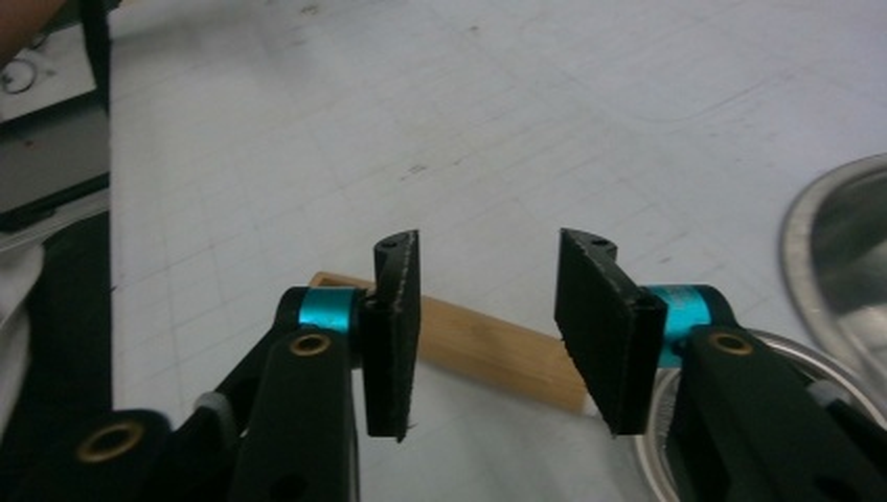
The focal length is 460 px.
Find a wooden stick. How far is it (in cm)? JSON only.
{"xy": [488, 350], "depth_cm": 15.5}
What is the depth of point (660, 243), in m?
0.19
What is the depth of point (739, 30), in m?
0.28
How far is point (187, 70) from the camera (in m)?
0.36
